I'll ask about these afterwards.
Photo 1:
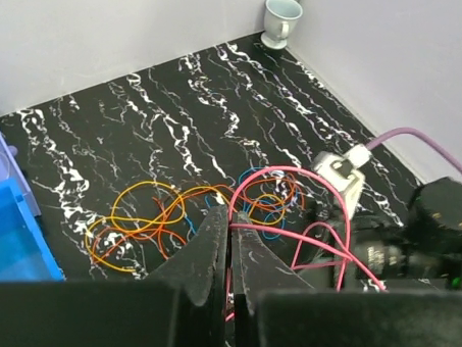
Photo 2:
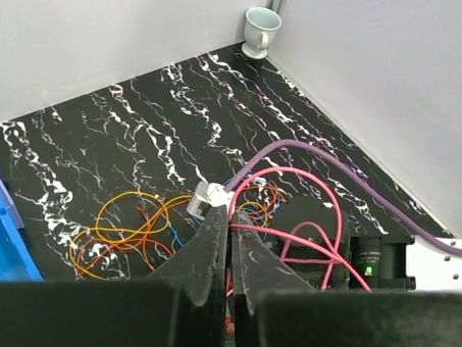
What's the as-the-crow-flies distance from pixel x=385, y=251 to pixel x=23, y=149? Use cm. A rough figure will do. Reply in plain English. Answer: That's roughly 62 cm.
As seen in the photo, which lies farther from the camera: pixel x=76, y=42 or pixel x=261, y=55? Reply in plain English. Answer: It's pixel x=261, y=55.
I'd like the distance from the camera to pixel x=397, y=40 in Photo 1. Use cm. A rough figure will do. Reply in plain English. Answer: 78 cm from the camera.
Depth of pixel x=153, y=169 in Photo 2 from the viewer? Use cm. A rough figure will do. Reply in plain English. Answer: It's about 74 cm away.
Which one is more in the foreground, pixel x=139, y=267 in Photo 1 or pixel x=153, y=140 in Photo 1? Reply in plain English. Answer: Pixel x=139, y=267 in Photo 1, by the look of it.
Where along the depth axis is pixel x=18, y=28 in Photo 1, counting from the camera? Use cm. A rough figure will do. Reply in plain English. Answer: Depth: 62 cm.
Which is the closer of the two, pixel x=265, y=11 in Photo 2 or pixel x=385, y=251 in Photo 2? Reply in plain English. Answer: Pixel x=385, y=251 in Photo 2 is closest.
